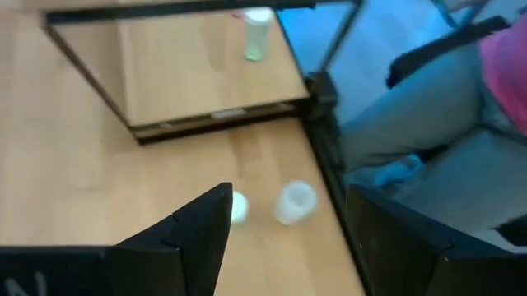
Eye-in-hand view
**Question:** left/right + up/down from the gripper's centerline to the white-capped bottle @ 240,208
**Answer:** left by 33 mm and down by 72 mm

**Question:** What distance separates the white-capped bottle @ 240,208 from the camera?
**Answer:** about 233 mm

